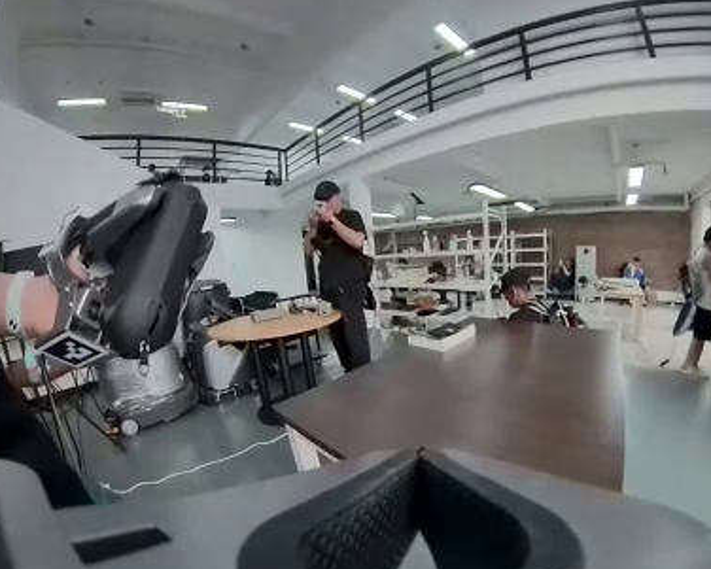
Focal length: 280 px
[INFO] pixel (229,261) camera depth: 6.971 m
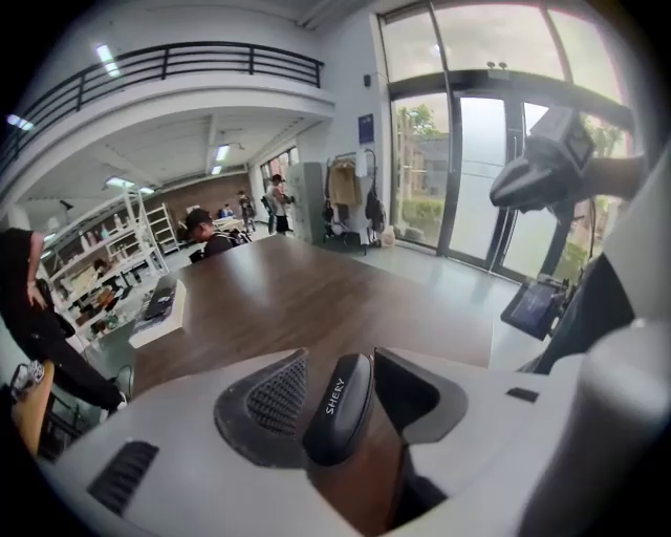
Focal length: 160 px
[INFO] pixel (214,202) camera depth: 5.104 m
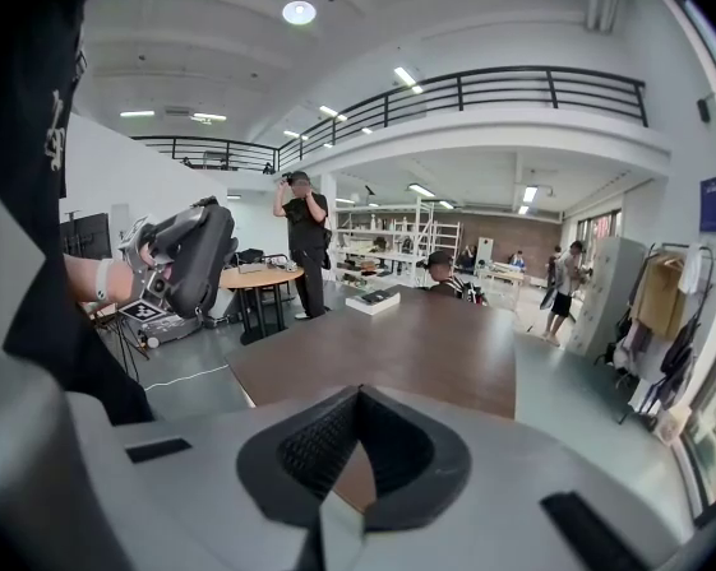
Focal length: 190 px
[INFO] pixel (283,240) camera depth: 7.206 m
